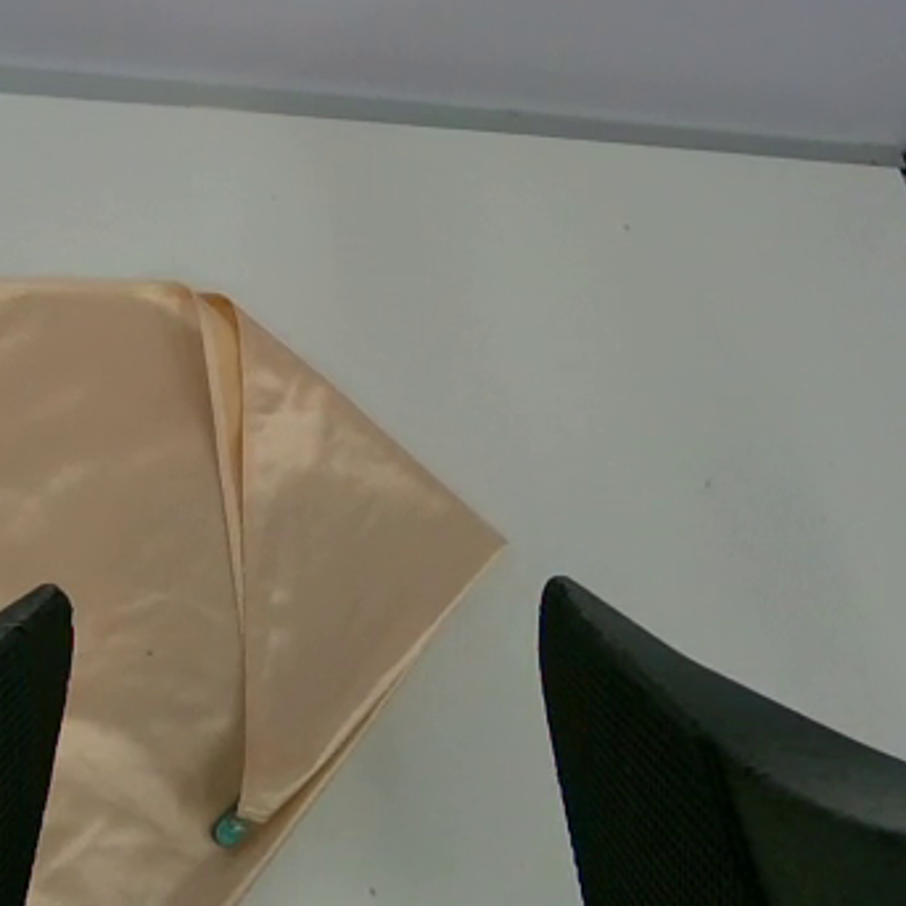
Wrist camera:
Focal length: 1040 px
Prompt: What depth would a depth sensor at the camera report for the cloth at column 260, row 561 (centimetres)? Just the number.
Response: 57

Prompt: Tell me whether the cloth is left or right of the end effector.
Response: left

